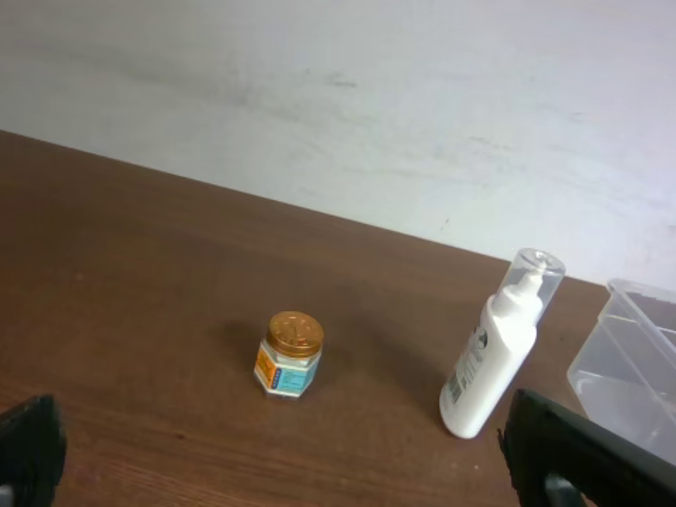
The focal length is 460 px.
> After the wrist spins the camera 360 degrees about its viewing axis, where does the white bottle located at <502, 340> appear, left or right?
right
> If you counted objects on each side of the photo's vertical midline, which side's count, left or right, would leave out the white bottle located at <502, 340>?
left
